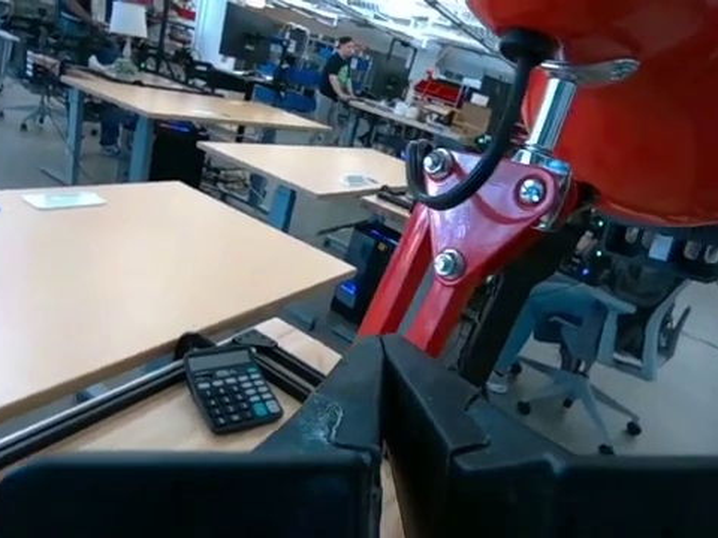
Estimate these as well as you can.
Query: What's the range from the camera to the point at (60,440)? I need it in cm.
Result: 58.8 cm
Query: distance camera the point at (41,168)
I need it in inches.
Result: 136.4 in
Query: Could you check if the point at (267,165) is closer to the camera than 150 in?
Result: Yes
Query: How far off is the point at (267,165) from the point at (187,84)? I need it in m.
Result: 1.824 m
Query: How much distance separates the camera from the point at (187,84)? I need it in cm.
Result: 370.6 cm
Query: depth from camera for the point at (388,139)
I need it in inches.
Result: 201.9 in
